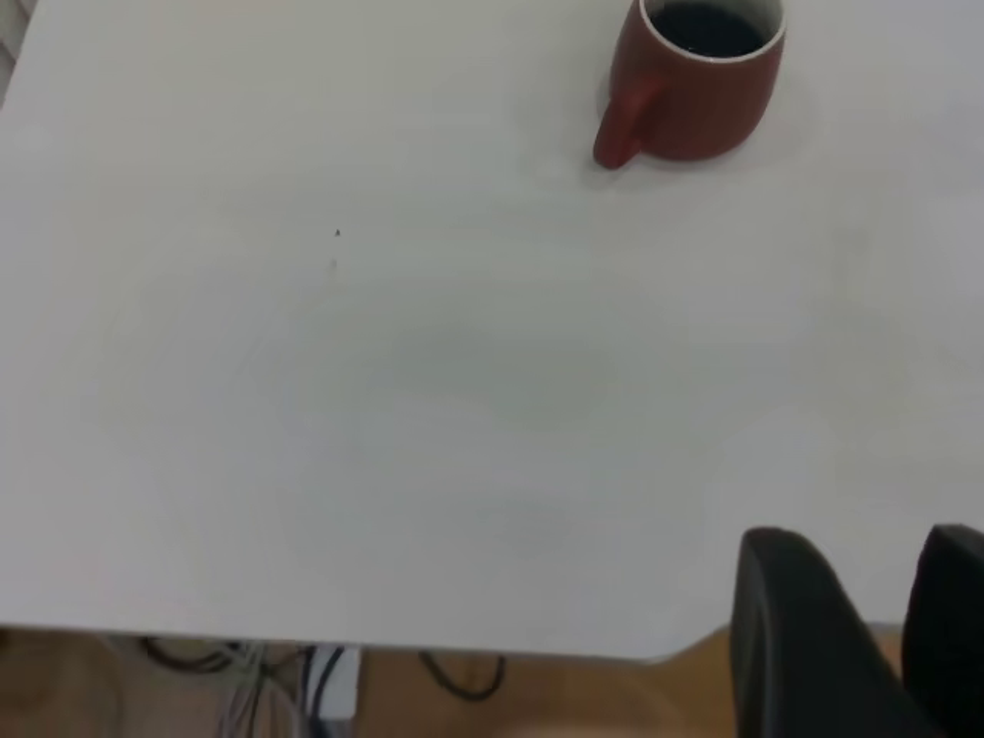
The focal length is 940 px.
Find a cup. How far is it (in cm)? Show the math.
Location: (694, 82)
Edges: (609, 84), (774, 84)
Size in the image = 774 - 609 = 165 px
Actual size ≈ 9.0 cm
Distance = focal length · actual size / size in the image = 940 · 9.0 / 165 = 51.3 cm
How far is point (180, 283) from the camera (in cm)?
52.5
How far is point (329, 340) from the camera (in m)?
0.51
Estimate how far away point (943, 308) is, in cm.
52.5
